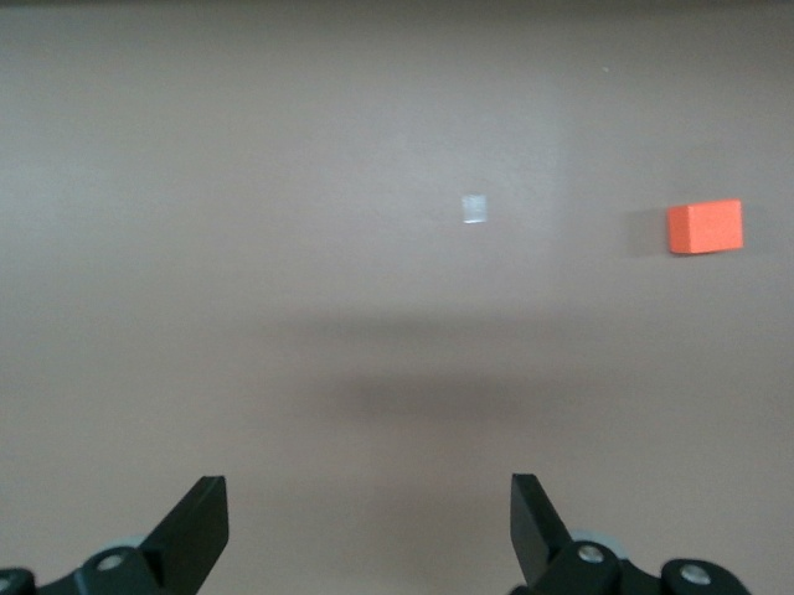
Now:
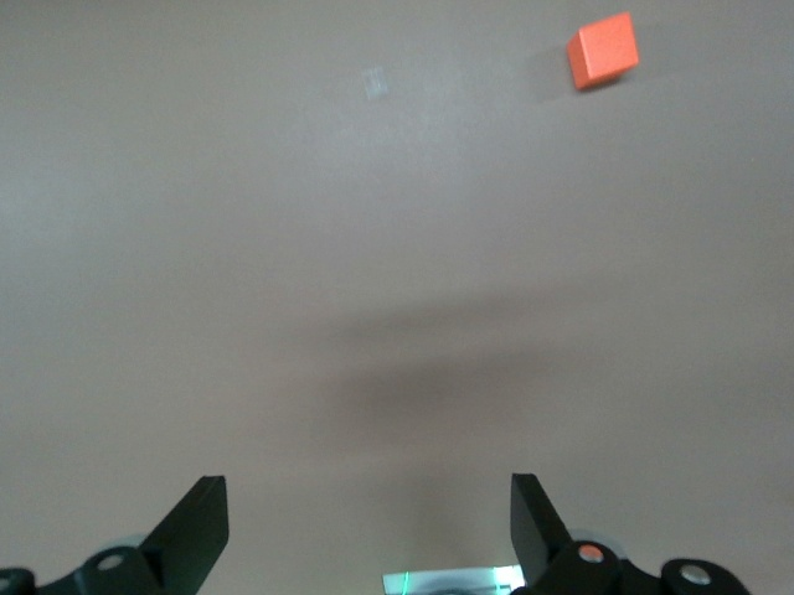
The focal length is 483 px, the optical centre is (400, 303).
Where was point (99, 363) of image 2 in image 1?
[134, 421]
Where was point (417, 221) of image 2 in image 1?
[489, 346]
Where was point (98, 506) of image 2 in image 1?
hidden
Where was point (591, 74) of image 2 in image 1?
[693, 247]
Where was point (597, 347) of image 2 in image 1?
[645, 503]
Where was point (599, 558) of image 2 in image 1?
on the gripper
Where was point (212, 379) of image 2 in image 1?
[247, 460]
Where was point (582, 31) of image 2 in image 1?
[692, 207]
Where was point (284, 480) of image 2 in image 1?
[298, 575]
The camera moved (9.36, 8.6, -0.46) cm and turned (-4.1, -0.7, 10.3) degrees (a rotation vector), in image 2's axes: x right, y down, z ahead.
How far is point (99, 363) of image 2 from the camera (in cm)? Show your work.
Match in image 1: (134, 421)
Lens distortion: small
With the camera's turn undone = (134, 421) rotated by (4.1, 0.7, -10.3) degrees = (168, 428)
Parallax in x = 168 - 99 = 69 px
Pixels from centre = 168 - 400 = -232 px
Depth = (focal length * move right - pixels from centre * move ahead) / parallax = (483 * 9.36 - (-232) * (-0.46)) / 69 = (4520.88 - 106.72) / 69 = 4414.16 / 69 = 64.0 cm
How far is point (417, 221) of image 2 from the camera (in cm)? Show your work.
Match in image 1: (489, 346)
Lens distortion: small
With the camera's turn undone = (489, 346) rotated by (4.1, 0.7, -10.3) degrees = (498, 294)
Parallax in x = 498 - 417 = 81 px
Pixels from centre = 498 - 400 = 98 px
Depth = (focal length * move right - pixels from centre * move ahead) / parallax = (483 * 9.36 - 98 * (-0.46)) / 81 = (4520.88 - (-45.08)) / 81 = 4565.96 / 81 = 56.4 cm
